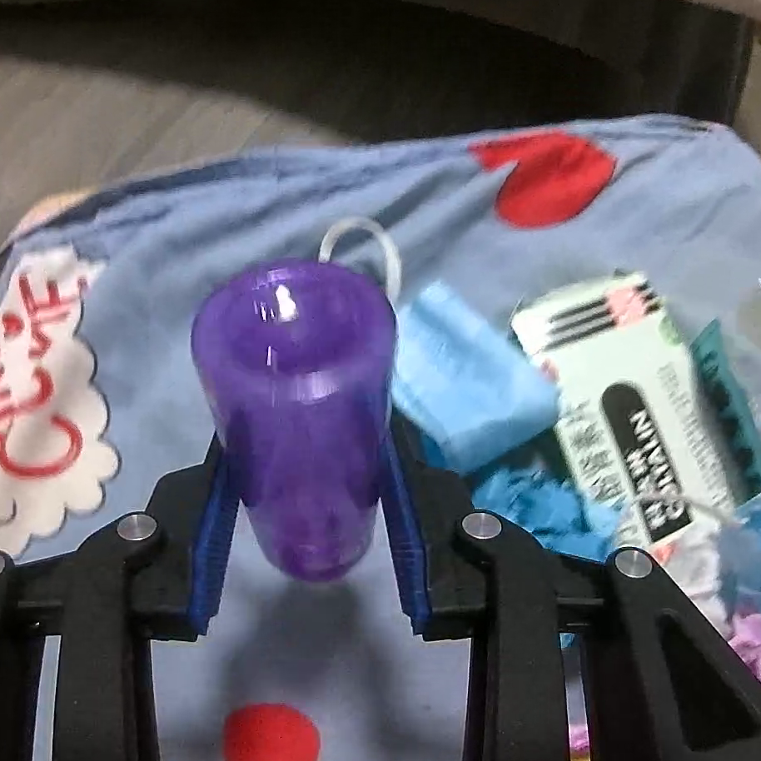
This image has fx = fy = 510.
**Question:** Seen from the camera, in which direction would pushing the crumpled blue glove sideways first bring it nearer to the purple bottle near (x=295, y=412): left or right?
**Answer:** left

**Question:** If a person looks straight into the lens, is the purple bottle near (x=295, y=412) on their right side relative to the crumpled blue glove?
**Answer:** yes

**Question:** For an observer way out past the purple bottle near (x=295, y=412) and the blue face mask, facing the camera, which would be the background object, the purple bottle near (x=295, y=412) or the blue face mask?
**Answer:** the purple bottle

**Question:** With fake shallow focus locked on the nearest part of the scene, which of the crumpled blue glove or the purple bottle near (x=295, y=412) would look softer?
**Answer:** the crumpled blue glove

